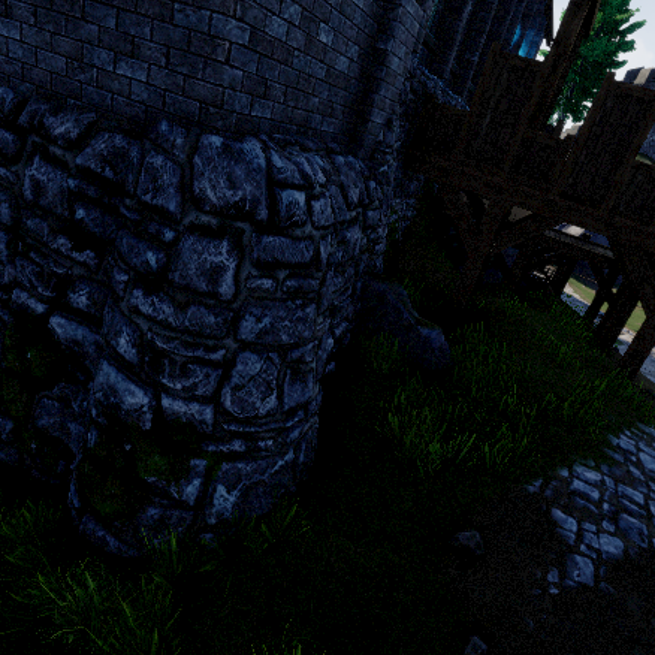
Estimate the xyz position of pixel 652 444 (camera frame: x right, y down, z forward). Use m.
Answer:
(5.27, 1.91, 7.43)

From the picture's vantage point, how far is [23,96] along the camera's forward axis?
5713 millimetres

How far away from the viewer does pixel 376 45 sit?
285 inches

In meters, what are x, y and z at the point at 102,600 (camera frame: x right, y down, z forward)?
(-2.19, 2.67, 4.60)

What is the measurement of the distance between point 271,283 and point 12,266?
3.43m

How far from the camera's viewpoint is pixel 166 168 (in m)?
4.69

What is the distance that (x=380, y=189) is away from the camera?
8279 millimetres

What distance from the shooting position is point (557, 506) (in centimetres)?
583

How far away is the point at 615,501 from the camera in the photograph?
19.8ft

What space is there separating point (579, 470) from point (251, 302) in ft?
16.6

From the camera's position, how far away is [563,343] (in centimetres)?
1051

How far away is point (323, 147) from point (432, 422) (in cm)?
409

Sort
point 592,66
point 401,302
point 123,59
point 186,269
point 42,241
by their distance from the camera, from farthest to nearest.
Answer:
point 592,66 > point 401,302 > point 42,241 > point 123,59 > point 186,269

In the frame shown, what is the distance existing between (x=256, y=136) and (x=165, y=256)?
167cm

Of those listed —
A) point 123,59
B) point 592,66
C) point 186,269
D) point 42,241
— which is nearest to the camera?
point 186,269

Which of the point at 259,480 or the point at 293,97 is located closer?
the point at 259,480

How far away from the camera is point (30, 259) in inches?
232

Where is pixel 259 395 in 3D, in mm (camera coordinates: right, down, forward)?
(-698, 715, 4939)

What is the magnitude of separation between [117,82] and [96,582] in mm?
4987

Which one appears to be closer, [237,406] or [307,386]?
[237,406]

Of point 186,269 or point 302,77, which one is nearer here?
point 186,269

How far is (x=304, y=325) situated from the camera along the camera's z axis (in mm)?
5186

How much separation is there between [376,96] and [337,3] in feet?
5.52
